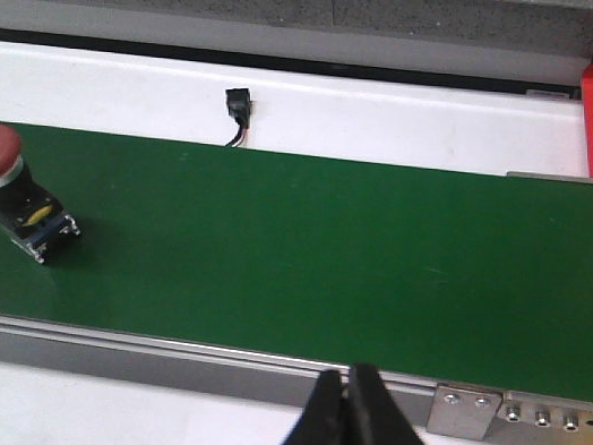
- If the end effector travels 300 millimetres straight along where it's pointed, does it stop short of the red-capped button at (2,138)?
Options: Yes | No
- No
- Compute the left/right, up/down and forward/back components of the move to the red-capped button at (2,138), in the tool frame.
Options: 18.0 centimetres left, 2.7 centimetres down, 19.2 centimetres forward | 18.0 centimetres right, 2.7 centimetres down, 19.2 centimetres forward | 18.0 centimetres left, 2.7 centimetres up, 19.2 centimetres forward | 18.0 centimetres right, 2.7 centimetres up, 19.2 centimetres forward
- 18.0 centimetres left, 2.7 centimetres up, 19.2 centimetres forward
